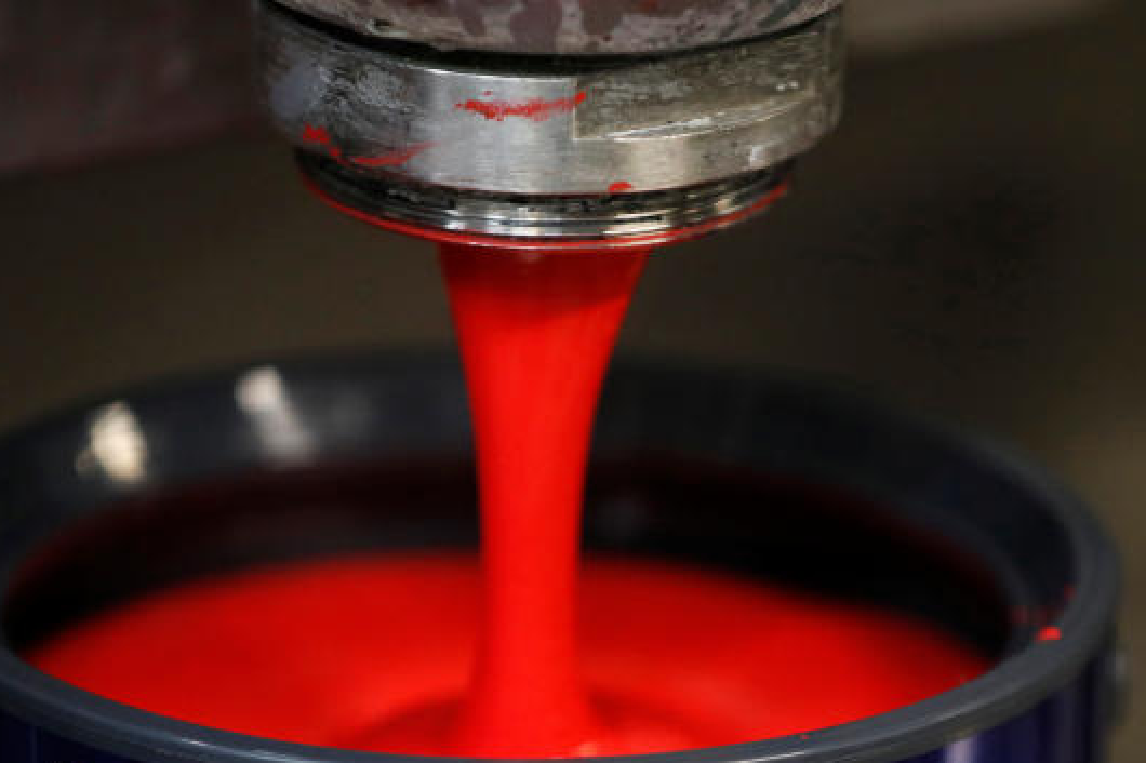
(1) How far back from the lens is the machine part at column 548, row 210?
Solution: approx. 60.1 cm
